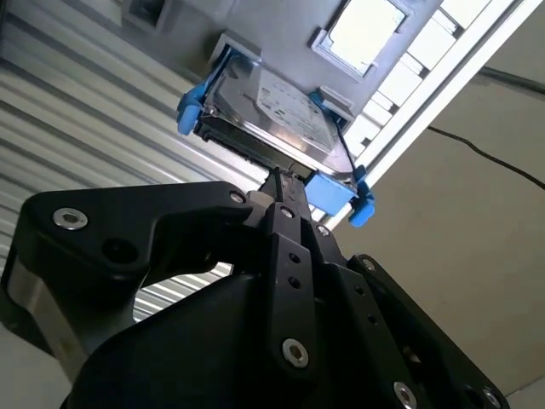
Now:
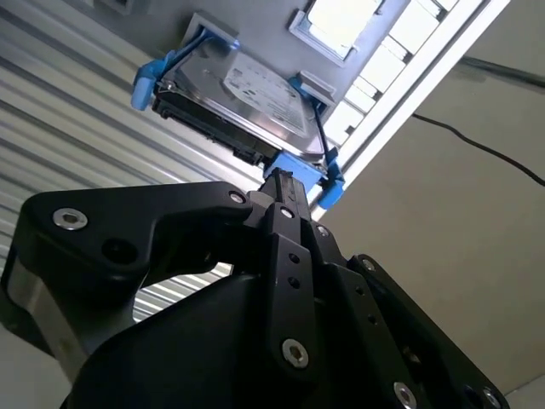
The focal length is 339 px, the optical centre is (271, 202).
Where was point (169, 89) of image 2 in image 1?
[211, 114]
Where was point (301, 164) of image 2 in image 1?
[334, 184]
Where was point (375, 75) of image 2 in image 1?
[393, 90]
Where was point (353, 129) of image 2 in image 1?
[369, 141]
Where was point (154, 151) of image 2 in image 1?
[175, 163]
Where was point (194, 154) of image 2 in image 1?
[214, 166]
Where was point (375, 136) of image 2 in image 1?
[391, 148]
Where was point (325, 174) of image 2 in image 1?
[356, 192]
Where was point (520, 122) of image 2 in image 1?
[523, 125]
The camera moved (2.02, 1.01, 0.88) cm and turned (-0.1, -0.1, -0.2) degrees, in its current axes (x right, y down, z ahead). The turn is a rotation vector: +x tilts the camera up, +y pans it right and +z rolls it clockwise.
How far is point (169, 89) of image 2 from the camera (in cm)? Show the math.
Match in image 1: (211, 114)
Lens distortion: small
Corrected for the turn = (211, 114) rotated by (0.1, 0.1, 0.2) degrees = (212, 113)
Shift in x = 212 - 169 = 43 px
Pixels from centre = 212 - 271 = -59 px
Depth = (focal length × move right - pixels from centre × move ahead) / shift = (339 × 2.02 - (-59) × 0.88) / 43 = (684.78 - (-51.92)) / 43 = 736.7 / 43 = 17.1 cm
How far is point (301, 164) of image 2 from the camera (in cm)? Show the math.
Match in image 1: (334, 184)
Lens distortion: small
Corrected for the turn = (334, 184) rotated by (0.1, 0.1, 0.2) degrees = (335, 184)
Shift in x = 335 - 301 = 34 px
Pixels from centre = 335 - 271 = 64 px
Depth = (focal length × move right - pixels from centre × move ahead) / shift = (339 × 2.02 - 64 × 0.88) / 34 = (684.78 - 56.32) / 34 = 628.46 / 34 = 18.5 cm
